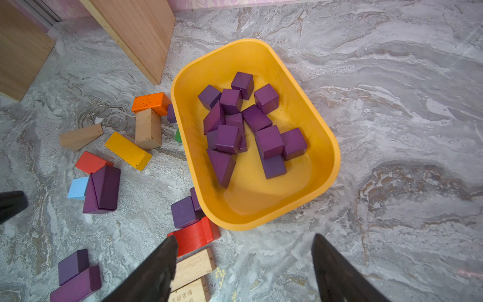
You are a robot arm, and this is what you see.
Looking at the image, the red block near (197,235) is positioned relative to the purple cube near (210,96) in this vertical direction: down.
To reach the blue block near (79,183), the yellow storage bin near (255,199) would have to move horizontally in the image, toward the left.
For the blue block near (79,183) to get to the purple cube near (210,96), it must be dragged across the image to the right.
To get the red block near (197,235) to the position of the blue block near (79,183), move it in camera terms 0.198 m to the left, 0.055 m up and 0.045 m forward.
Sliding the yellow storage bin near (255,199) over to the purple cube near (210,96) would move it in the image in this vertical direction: up.
